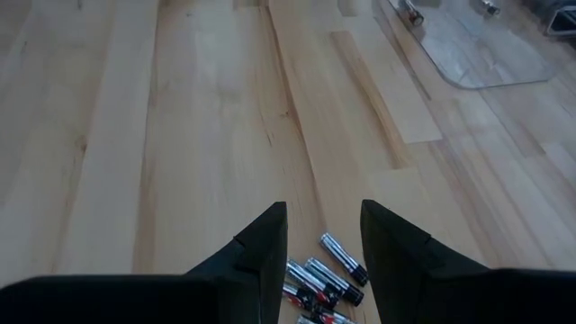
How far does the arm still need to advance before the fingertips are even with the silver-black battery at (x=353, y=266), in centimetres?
Projected onto the approach axis, the distance from the fingertips to the silver-black battery at (x=353, y=266) comes to 6.7 centimetres.

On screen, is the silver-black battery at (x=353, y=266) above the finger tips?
No.

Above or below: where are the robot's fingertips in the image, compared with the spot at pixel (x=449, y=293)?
The robot's fingertips appear above the spot at pixel (x=449, y=293) in the image.

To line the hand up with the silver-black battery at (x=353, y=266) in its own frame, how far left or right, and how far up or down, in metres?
The in-plane displacement from the gripper axis to the silver-black battery at (x=353, y=266) amounts to 0.032 metres right and 0.082 metres down.

